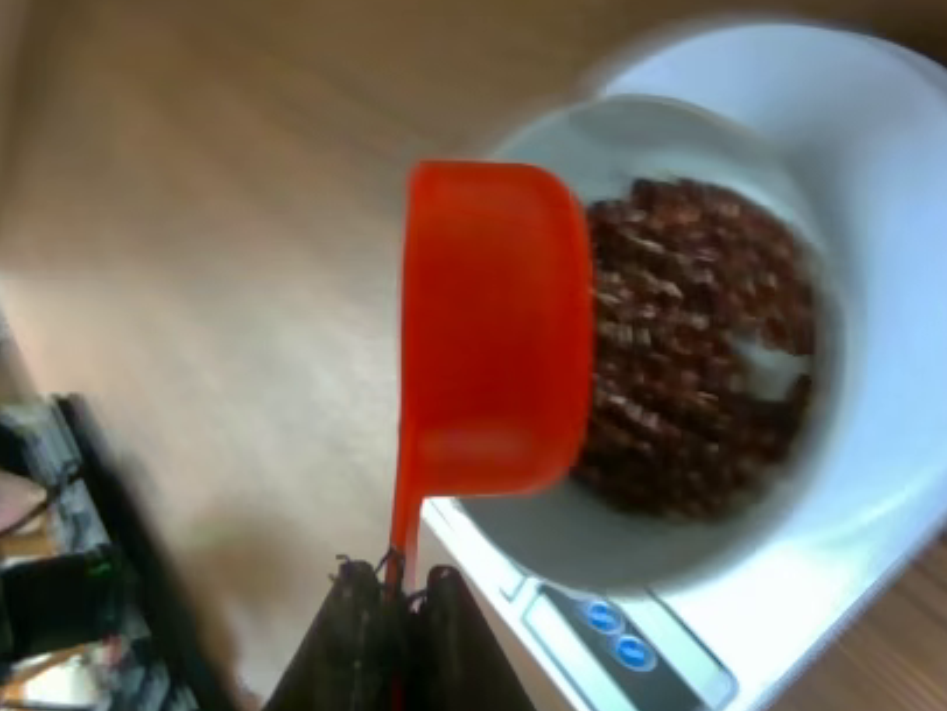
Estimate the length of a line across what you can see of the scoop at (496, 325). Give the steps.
True size ≈ 4.7 cm
Opposite edges: (489, 492), (504, 164)
Apparent size = √((504 - 489)² + (492 - 164)²) = 328 px
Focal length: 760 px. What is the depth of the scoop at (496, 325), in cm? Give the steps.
Depth = focal length · true size / apparent size = 760 · 4.7 / 328 = 10.9 cm
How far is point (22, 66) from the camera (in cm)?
80.4
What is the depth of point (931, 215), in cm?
16.9
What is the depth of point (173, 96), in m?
0.536
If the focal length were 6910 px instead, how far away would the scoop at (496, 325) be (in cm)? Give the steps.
Depth = focal length · true size / apparent size = 6910 · 4.7 / 328 = 99.0 cm
